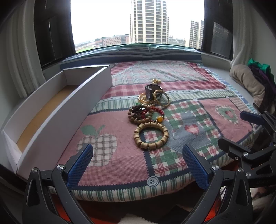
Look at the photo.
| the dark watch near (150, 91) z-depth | 36 cm |
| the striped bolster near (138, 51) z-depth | 68 cm |
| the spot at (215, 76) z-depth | 61 cm |
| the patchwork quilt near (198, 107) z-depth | 34 cm |
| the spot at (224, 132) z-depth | 26 cm |
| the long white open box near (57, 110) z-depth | 20 cm |
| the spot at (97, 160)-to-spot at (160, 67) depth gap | 42 cm |
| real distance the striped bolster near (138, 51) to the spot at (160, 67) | 22 cm |
